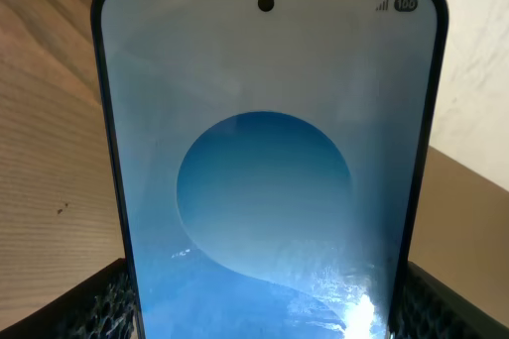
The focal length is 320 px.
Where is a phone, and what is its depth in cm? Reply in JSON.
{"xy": [269, 81], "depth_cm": 7.0}
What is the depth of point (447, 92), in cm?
59.4
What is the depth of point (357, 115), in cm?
7.2
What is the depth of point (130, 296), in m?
0.089
